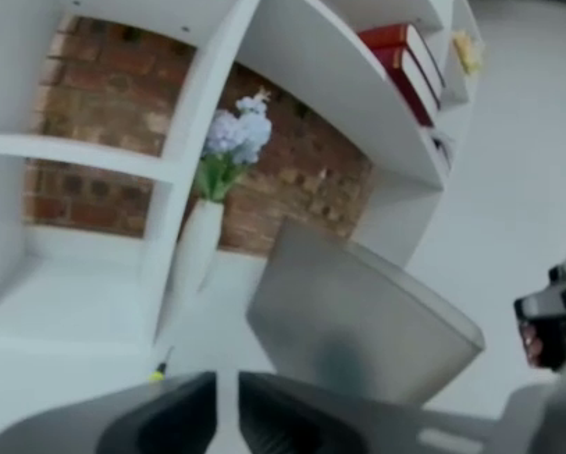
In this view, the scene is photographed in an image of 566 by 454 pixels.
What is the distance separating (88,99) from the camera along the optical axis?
291 mm

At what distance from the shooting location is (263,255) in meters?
0.696

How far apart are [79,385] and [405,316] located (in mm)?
371

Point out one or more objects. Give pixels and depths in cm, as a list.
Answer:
- box (358,329): 22.8 cm

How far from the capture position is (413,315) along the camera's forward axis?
187 mm

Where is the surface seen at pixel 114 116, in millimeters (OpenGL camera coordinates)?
(-327, 252, -336)

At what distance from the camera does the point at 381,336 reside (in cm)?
20.6

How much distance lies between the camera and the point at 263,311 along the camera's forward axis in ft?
1.214

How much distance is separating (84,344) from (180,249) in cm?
22.9

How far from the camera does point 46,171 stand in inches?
10.69

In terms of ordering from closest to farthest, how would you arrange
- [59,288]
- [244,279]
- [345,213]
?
[59,288] < [244,279] < [345,213]

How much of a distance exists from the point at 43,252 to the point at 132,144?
30.1 centimetres

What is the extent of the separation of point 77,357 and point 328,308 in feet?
1.127

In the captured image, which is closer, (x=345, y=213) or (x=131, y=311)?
(x=131, y=311)

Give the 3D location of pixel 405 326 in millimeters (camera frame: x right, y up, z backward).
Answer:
(128, -93, -191)

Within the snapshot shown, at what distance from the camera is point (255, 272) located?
1.947 ft

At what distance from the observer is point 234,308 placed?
0.431 meters

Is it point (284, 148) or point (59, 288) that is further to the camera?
point (284, 148)
